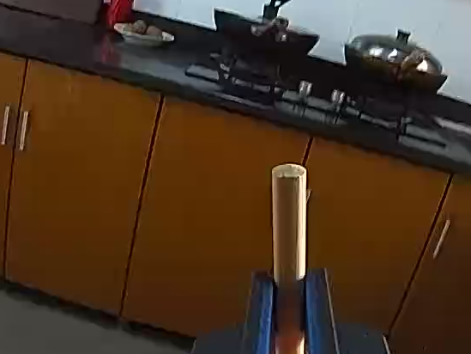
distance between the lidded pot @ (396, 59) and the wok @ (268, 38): 0.4 m
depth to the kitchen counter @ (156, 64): 1.4 m
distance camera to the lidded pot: 1.4 m
